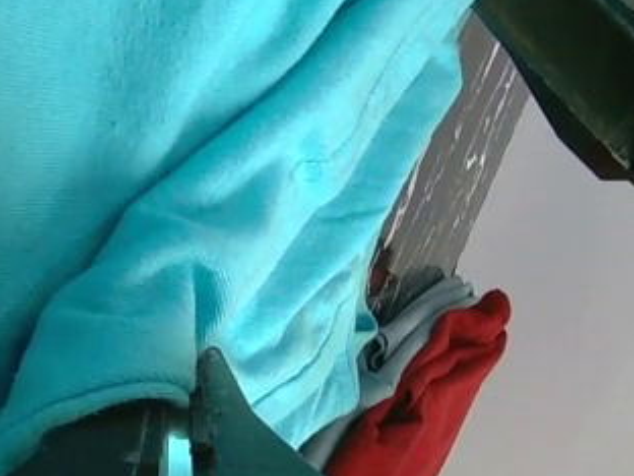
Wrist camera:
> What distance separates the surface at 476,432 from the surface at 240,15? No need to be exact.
535 millimeters
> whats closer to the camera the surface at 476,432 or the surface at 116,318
the surface at 116,318
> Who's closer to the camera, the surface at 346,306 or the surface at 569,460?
the surface at 346,306
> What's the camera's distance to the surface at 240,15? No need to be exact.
129 millimeters
